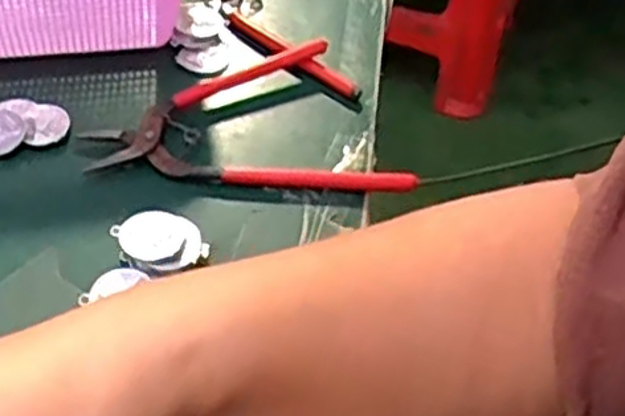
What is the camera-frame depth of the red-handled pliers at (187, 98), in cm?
45.4
